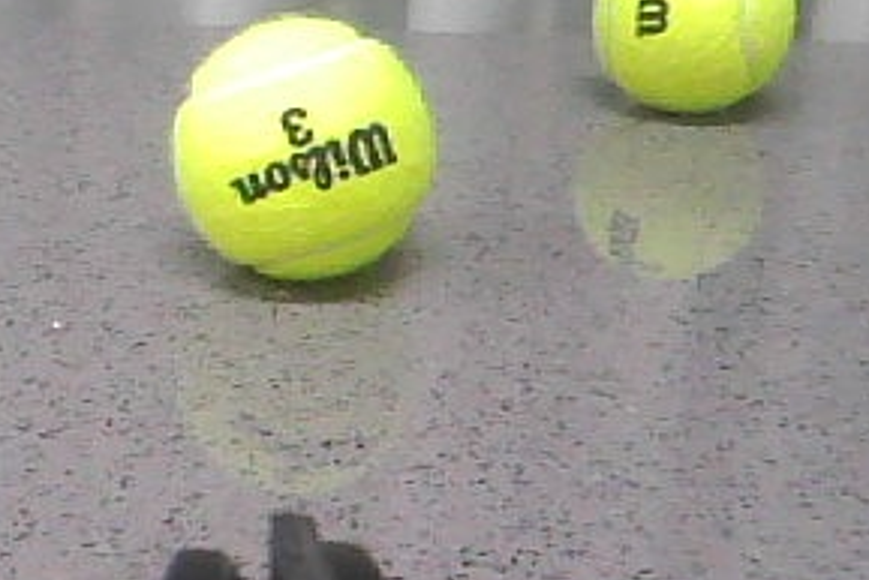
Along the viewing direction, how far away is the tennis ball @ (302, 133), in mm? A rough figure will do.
359mm
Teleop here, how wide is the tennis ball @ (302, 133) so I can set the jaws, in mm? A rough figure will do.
67mm
